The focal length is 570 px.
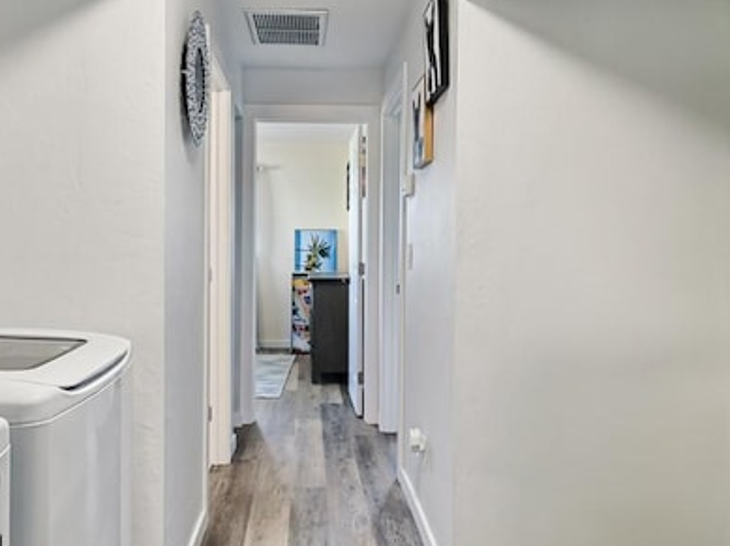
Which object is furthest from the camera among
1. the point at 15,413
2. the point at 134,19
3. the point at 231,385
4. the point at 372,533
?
the point at 231,385

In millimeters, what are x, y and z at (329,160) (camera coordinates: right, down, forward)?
(-427, -1290, 6408)

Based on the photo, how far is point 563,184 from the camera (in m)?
1.84

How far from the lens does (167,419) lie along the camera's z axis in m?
1.65

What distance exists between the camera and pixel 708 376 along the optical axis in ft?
6.37

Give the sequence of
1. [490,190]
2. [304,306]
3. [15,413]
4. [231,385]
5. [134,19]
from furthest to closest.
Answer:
1. [304,306]
2. [231,385]
3. [490,190]
4. [134,19]
5. [15,413]

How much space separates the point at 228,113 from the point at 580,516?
2283 millimetres

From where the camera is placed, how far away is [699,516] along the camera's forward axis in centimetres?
198

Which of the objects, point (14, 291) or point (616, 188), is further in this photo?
point (616, 188)

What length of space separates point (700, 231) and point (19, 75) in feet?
6.85

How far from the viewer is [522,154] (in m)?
1.81

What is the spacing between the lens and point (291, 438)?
137 inches

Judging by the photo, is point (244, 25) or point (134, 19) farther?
point (244, 25)

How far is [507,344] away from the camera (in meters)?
1.85

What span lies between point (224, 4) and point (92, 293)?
1.67 m

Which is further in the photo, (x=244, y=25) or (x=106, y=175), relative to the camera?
(x=244, y=25)

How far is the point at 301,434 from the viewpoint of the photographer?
356 centimetres

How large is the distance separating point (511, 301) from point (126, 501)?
1254 mm

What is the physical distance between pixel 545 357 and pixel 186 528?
1.34 metres

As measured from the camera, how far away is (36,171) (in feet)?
4.87

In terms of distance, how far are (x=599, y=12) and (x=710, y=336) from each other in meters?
1.08

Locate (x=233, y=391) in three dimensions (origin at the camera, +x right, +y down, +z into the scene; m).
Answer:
(-0.81, 0.71, 3.45)

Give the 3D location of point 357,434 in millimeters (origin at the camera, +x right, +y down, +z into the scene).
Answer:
(-64, 990, 3598)
